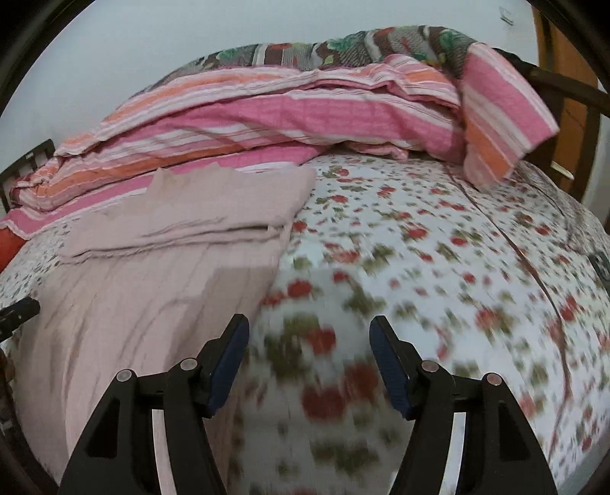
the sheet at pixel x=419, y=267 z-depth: 163 mm
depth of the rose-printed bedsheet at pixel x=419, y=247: 183 mm
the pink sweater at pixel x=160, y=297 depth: 153 mm
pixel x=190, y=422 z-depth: 47 mm
